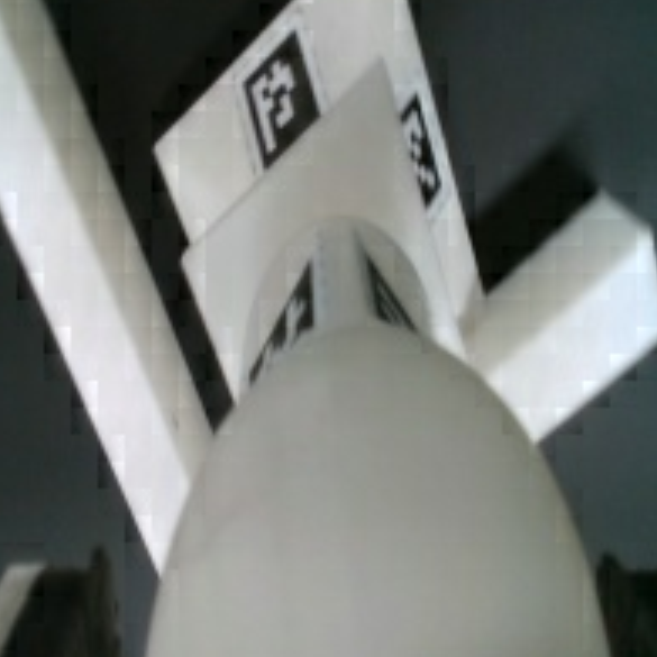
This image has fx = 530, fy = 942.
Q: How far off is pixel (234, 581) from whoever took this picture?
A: ~6.4 centimetres
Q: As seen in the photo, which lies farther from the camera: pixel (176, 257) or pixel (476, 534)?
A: Pixel (176, 257)
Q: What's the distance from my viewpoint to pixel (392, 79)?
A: ~16.9 centimetres
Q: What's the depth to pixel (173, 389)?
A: ~18.2 centimetres
